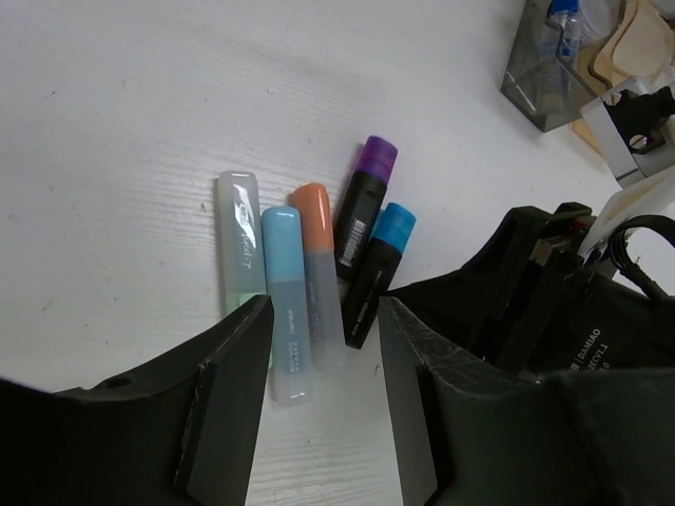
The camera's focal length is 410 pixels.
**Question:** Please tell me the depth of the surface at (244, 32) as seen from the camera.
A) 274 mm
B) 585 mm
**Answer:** A

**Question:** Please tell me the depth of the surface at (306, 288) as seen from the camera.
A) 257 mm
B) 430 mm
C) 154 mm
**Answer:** A

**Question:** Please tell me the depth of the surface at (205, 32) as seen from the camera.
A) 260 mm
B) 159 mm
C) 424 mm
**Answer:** A

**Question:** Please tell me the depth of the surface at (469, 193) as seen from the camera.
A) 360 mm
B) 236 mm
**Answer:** A

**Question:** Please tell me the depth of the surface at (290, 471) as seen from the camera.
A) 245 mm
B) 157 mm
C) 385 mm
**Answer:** A

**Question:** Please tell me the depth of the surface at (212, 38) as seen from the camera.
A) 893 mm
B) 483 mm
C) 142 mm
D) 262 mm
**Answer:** D

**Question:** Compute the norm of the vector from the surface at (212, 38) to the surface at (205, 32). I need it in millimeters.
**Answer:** 6 mm.

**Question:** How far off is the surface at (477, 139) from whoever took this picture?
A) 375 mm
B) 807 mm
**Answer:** A

